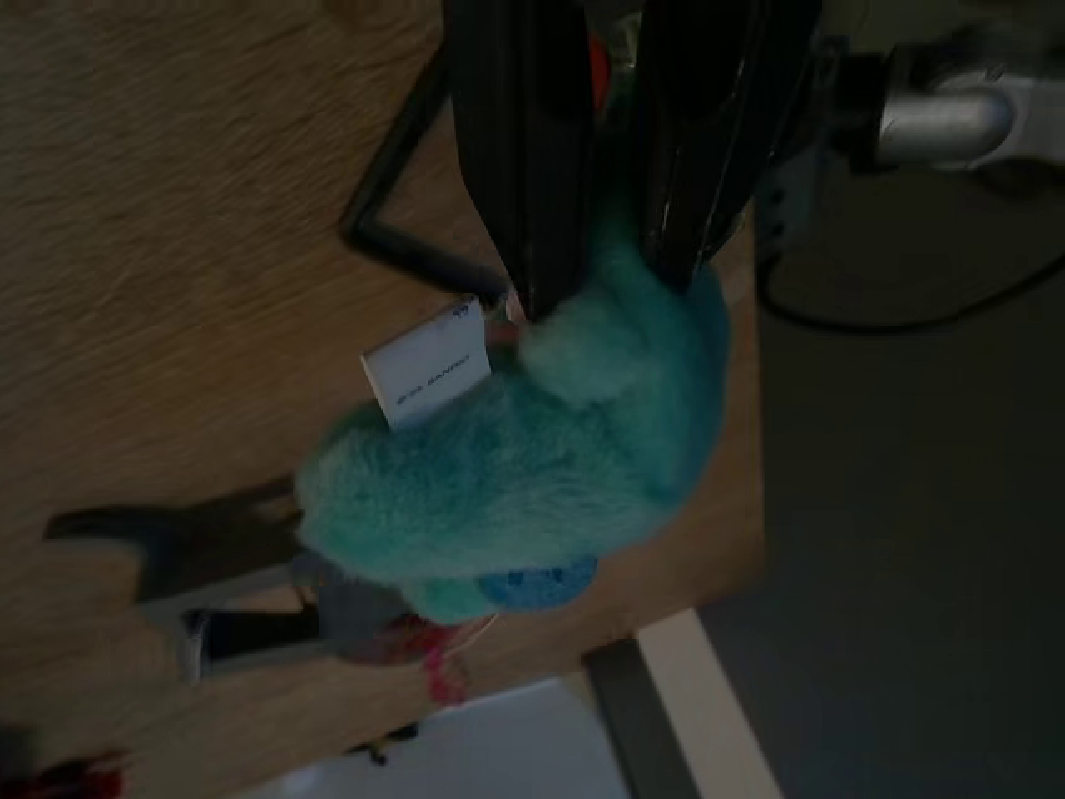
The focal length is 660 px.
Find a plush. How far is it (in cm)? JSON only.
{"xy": [553, 466], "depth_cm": 9.0}
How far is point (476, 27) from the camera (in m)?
0.064
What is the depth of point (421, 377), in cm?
9.2
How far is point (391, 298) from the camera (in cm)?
23.4
